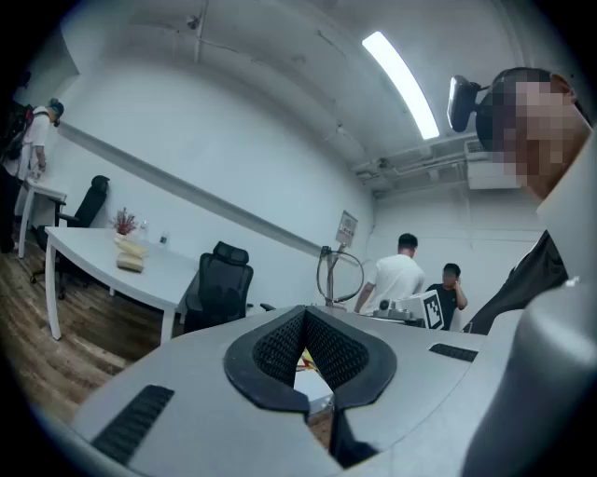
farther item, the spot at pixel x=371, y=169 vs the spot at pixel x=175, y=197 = The spot at pixel x=371, y=169.
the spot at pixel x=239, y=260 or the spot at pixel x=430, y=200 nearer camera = The spot at pixel x=239, y=260.
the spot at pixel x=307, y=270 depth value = 2.1 m.
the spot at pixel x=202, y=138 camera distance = 1.2 m.
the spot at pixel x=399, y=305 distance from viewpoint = 0.2 m.
